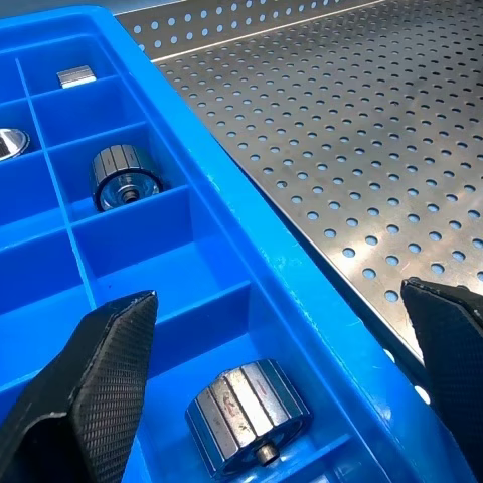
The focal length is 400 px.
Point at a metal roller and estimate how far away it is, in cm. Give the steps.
Pixel: (252, 412)
Opposite edges: (196, 441), (298, 394)
Size in pixels = sqrt((298 - 196)^2 + (441 - 394)^2) = 112 px
Real size: about 3.2 cm
Depth = focal length * real size / size in pixels = 400 * 3.2 / 112 = 11.4 cm
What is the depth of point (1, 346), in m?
0.157
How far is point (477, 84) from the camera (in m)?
0.322
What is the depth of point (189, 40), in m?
0.364
